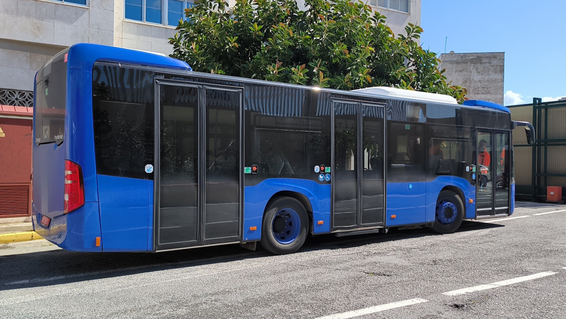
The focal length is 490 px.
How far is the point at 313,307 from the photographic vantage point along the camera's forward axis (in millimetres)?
5223

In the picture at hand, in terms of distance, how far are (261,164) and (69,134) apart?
295 cm

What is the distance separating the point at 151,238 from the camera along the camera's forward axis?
6.89m

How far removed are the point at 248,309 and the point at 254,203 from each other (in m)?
2.88

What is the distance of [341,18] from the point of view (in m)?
14.6

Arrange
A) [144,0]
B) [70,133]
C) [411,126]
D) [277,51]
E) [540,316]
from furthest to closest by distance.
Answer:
[144,0] > [277,51] > [411,126] > [70,133] > [540,316]

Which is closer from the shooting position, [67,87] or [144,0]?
[67,87]

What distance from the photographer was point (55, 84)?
688 centimetres

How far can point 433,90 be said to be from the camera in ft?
50.9

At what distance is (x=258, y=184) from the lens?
794 cm

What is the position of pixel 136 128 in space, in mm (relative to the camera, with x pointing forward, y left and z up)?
(6793, 2039, 427)

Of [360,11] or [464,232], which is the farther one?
[360,11]

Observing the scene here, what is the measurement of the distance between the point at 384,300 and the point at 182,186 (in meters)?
3.31

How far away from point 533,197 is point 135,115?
64.2 feet

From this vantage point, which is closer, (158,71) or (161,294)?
(161,294)

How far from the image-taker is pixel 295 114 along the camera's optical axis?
332 inches

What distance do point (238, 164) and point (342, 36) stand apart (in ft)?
25.2

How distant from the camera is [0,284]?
20.9 feet

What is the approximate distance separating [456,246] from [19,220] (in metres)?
10.1

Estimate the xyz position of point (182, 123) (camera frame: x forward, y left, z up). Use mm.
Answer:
(7180, 1482, 534)

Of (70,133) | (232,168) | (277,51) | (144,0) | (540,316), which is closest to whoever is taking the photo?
(540,316)

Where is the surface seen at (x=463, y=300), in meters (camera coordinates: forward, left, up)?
(5.54, -2.05, -1.60)

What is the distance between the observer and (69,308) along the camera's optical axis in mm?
5246
